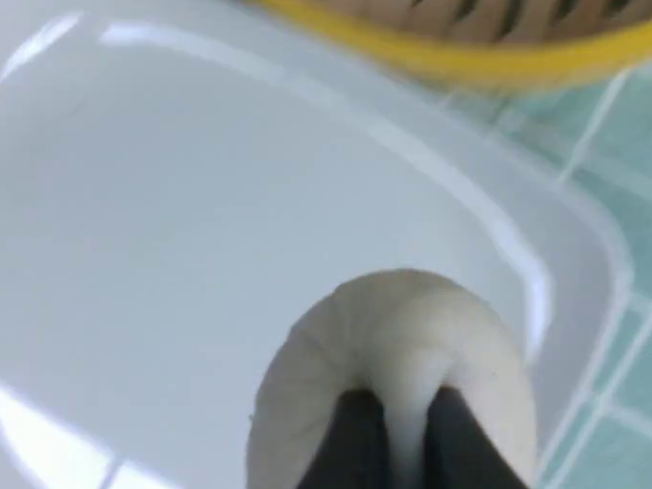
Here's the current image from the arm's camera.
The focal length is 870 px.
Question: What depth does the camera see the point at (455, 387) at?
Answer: Close to 4.4 inches.

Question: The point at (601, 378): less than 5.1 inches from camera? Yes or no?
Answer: no

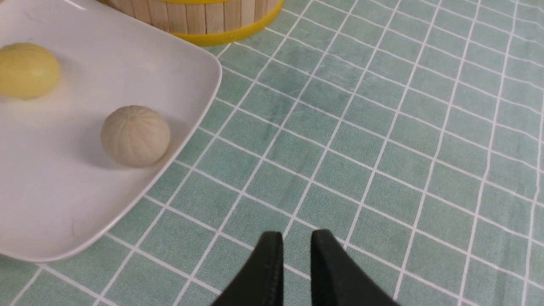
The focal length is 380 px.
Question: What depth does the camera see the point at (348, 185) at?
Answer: Close to 13.6 inches.

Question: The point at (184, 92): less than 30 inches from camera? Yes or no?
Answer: yes

